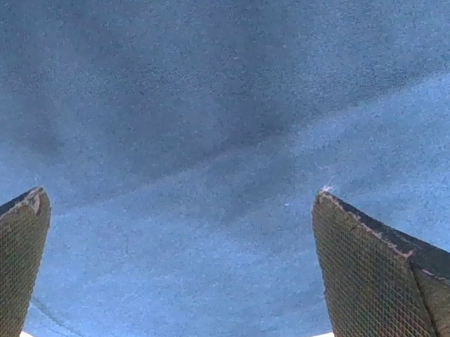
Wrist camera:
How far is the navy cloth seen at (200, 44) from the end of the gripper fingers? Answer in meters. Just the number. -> 0.05
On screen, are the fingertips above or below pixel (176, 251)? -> above
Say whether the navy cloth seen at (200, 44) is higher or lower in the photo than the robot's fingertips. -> higher
